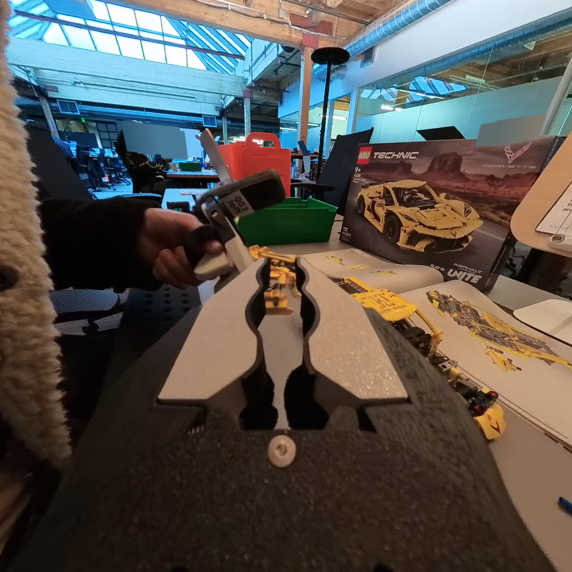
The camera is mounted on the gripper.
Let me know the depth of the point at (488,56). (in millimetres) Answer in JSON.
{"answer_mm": 3380}
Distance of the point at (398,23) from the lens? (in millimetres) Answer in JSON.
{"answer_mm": 3253}
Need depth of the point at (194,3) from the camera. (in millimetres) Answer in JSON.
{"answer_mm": 3837}
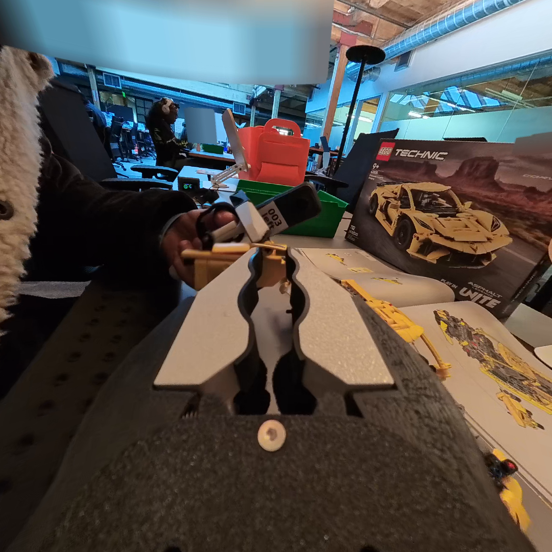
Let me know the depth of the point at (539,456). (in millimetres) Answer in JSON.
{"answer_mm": 198}
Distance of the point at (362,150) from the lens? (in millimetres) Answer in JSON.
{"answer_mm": 1432}
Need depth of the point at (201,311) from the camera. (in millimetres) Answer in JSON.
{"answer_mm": 88}
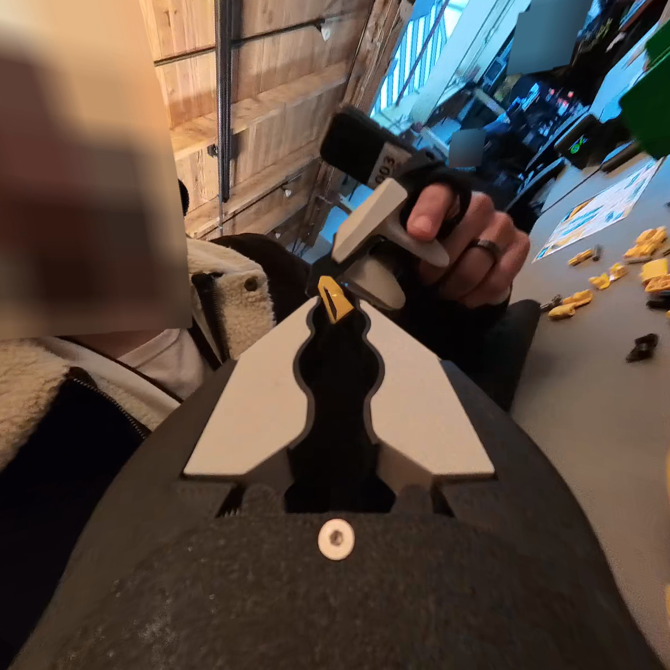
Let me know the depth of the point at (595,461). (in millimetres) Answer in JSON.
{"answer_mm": 172}
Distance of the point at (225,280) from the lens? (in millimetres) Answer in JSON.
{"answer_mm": 325}
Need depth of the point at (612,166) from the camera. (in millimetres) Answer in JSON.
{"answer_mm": 441}
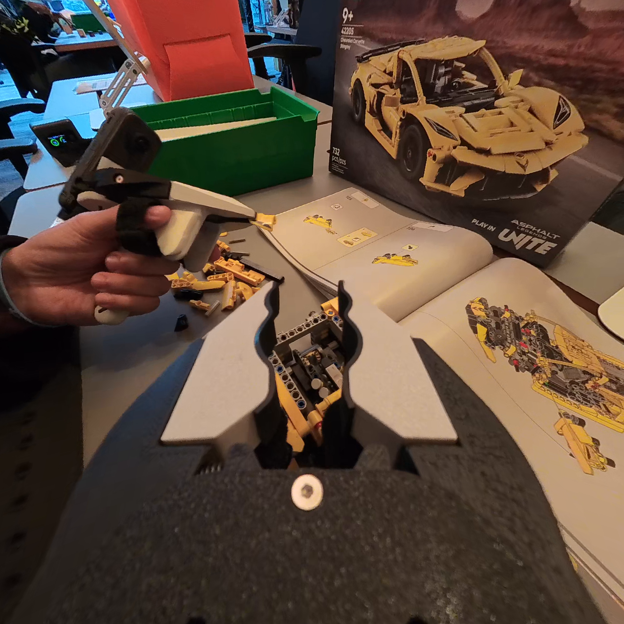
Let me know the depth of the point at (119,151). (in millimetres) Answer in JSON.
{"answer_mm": 248}
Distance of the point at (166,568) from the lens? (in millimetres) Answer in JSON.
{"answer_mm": 41}
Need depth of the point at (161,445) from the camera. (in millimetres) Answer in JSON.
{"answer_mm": 62}
